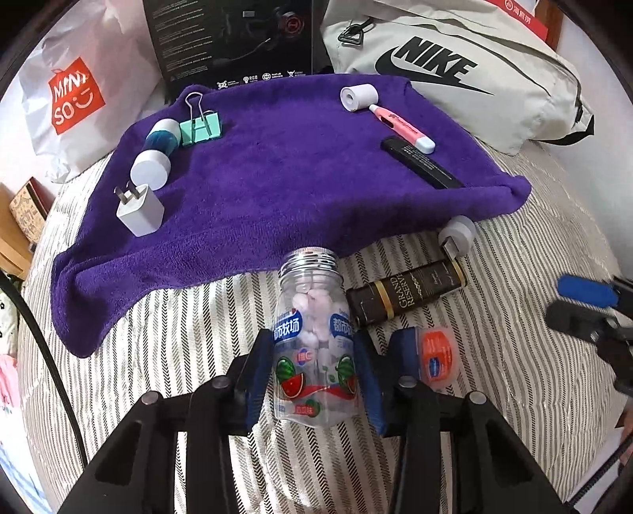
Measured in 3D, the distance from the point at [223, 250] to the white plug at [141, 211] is 81 millimetres.
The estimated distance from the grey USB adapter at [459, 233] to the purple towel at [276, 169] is 139 millimetres.
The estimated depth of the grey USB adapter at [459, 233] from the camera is 131 millimetres.
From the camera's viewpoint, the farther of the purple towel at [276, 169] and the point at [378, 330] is the purple towel at [276, 169].
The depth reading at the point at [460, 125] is 224 millimetres.
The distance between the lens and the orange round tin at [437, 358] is 102 millimetres.
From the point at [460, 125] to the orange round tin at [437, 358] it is 291 millimetres.
